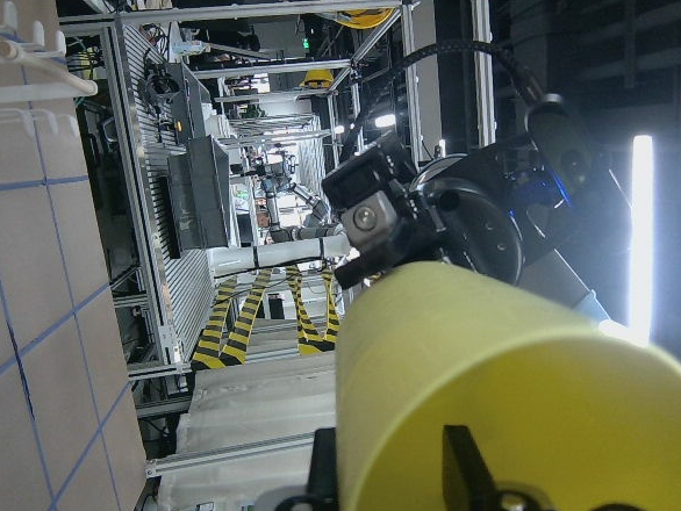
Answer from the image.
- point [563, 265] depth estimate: 15.1 inches
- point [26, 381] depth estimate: 31.6 inches
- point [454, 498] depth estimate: 5.6 inches
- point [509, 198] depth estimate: 12.2 inches
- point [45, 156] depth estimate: 38.9 inches
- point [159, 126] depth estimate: 79.9 inches
